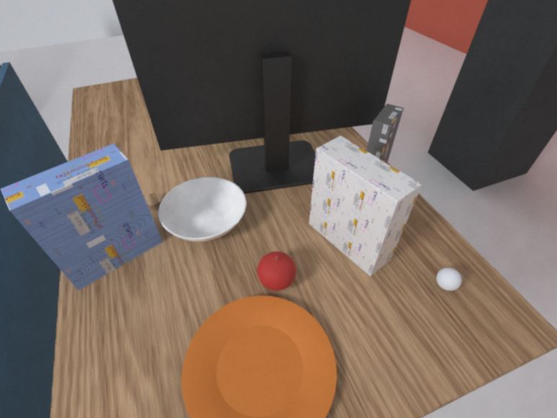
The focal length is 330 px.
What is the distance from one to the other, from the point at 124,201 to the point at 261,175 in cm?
33.3

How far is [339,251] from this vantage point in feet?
2.14

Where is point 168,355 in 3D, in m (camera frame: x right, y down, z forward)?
(-0.171, 0.229, 0.513)

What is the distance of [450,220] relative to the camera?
6.473ft

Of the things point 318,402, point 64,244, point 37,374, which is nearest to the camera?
point 318,402

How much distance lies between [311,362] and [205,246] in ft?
0.98

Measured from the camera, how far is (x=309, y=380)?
48.1cm

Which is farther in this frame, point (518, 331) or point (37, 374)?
point (37, 374)

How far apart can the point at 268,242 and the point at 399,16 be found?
0.50 metres

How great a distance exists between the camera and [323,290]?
23.29 inches

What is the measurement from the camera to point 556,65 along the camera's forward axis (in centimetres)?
159.4

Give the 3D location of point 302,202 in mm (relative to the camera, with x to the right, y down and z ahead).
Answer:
(53, -14, 745)

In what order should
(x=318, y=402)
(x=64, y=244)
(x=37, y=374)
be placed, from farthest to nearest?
(x=37, y=374)
(x=64, y=244)
(x=318, y=402)

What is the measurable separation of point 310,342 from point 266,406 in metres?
0.11

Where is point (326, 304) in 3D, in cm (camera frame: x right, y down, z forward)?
(8.4, 16.5, 57.3)

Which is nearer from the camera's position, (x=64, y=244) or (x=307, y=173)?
(x=64, y=244)

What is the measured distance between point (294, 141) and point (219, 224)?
335 millimetres

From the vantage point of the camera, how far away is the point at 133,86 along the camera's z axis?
1138 millimetres

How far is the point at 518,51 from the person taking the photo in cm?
165.6

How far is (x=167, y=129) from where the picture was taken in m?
0.70

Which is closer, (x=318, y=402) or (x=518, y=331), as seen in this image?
(x=318, y=402)

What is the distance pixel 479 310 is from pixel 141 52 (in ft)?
2.41

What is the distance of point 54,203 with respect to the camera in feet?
1.56
